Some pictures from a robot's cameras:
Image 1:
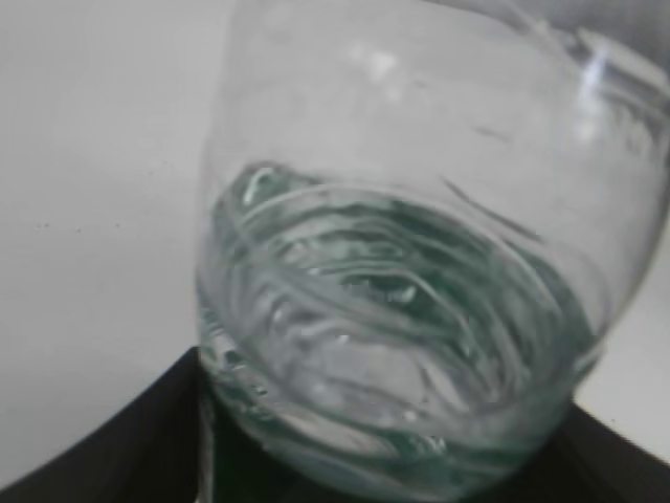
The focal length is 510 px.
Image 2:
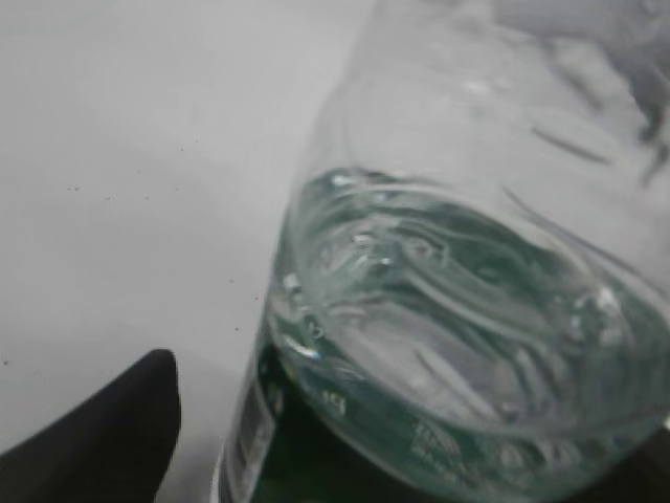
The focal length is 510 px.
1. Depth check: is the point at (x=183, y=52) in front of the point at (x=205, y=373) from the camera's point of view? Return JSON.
{"result": false}
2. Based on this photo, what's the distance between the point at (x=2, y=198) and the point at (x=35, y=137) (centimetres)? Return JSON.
{"result_cm": 4.0}
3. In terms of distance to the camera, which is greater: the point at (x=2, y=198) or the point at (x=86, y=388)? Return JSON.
{"result": "point at (x=2, y=198)"}
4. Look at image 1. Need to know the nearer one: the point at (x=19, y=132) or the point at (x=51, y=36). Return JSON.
{"result": "point at (x=19, y=132)"}
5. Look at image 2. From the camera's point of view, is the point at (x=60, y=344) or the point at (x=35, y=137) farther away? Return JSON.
{"result": "point at (x=35, y=137)"}
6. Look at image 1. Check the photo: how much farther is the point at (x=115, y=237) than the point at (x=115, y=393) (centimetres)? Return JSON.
{"result_cm": 4.9}
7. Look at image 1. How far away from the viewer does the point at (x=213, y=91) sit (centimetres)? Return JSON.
{"result_cm": 31.3}
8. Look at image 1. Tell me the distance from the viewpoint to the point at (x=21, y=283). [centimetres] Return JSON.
{"result_cm": 17.2}
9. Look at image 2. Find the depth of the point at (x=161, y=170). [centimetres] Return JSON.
{"result_cm": 21.8}
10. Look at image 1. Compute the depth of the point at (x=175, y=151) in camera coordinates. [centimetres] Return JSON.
{"result_cm": 25.2}
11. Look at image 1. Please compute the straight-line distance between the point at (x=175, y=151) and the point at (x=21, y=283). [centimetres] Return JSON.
{"result_cm": 10.1}
